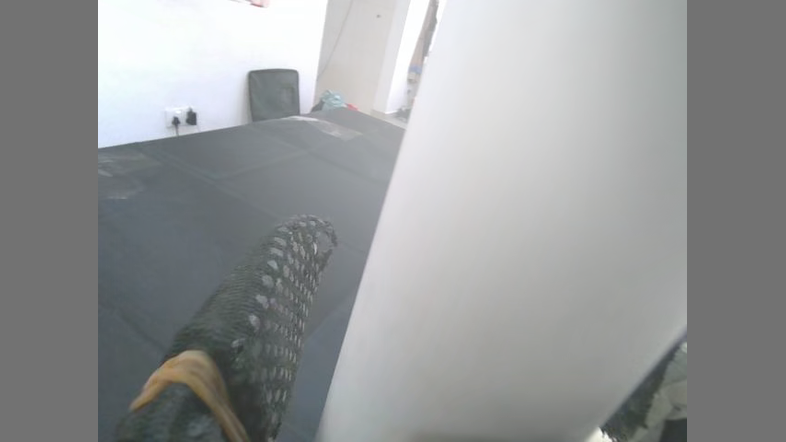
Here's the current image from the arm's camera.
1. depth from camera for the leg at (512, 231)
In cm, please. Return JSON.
{"answer_cm": 5.1}
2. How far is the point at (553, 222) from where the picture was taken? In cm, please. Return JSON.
{"answer_cm": 5.0}
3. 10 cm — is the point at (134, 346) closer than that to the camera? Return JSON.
{"answer": false}
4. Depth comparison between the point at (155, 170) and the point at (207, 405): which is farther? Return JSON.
{"answer": "point at (155, 170)"}
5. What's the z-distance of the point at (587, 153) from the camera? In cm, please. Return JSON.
{"answer_cm": 4.7}
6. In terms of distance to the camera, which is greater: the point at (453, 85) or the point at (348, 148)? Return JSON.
{"answer": "point at (348, 148)"}
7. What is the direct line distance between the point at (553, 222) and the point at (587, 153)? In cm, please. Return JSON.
{"answer_cm": 1.0}
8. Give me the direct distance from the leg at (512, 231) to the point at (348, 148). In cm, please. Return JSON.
{"answer_cm": 70.6}
